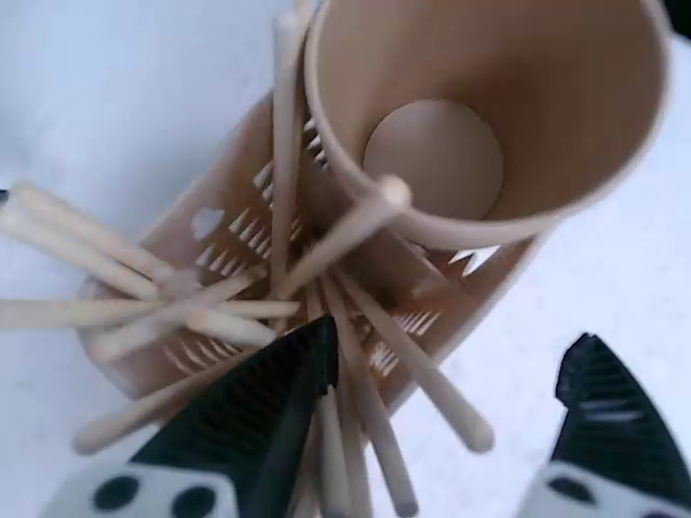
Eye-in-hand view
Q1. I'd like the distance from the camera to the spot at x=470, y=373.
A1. About 10.4 inches.

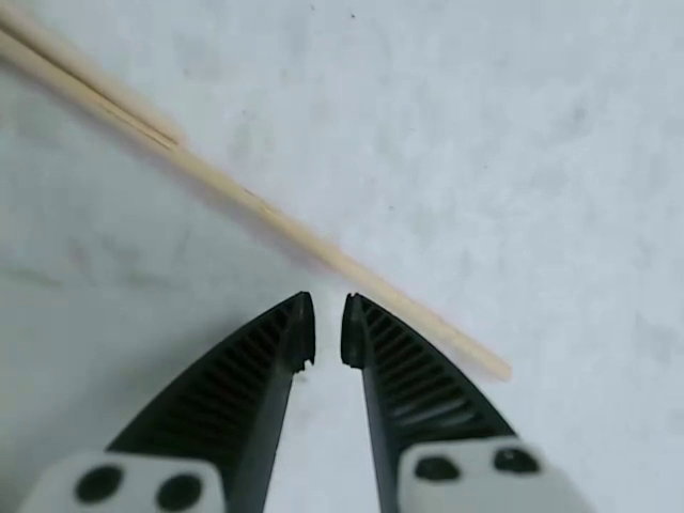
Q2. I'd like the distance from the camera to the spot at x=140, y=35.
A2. About 5.9 inches.

